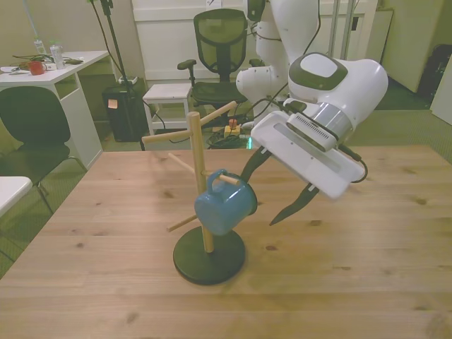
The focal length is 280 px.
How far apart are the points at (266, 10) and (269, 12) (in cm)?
1.0
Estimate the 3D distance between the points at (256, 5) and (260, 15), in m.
0.031
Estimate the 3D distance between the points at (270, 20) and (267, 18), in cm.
1.4
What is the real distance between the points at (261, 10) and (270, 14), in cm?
3.4
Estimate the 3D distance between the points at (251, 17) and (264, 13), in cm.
4.0
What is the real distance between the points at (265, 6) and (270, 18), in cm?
4.1
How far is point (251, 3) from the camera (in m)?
0.768
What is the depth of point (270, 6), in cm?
76.3
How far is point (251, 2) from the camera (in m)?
0.766
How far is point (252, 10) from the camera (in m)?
0.780
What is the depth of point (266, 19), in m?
0.809
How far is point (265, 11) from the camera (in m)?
0.780
